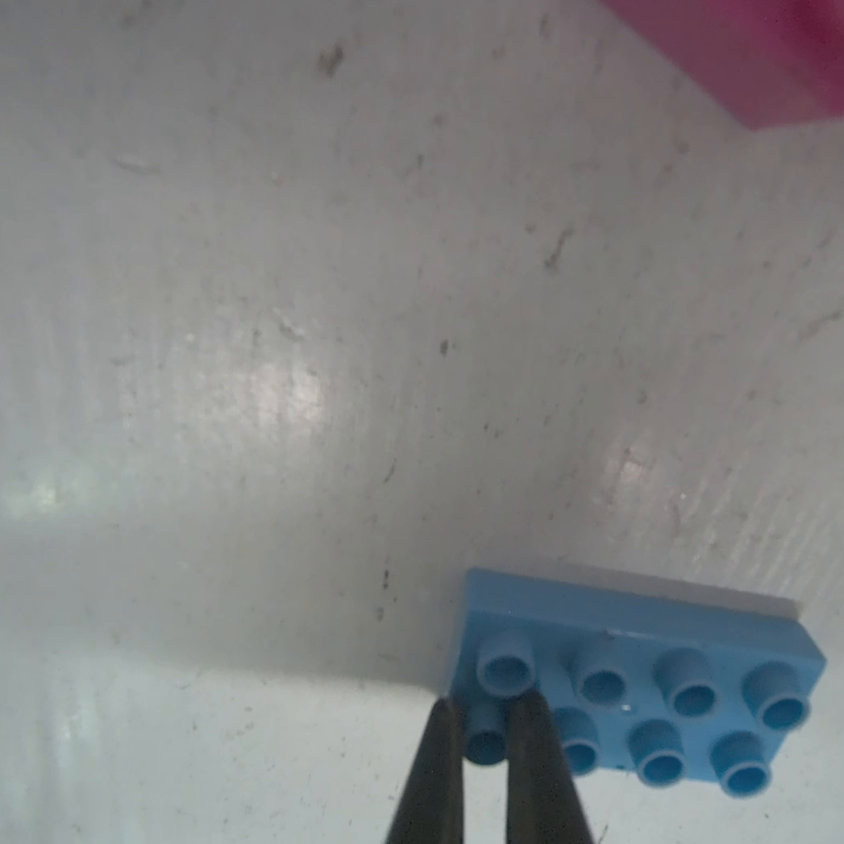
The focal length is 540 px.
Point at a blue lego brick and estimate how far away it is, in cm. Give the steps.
Location: (673, 684)
Edge pixels: (454, 662), (806, 719)
Apparent size = sqrt((806 - 454)^2 + (719 - 662)^2) = 357 px
Real size ≈ 5.9 cm
Distance = focal length * real size / apparent size = 540 * 5.9 / 357 = 8.9 cm
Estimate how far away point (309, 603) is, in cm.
9.7
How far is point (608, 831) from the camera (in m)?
0.124
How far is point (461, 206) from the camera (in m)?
0.071
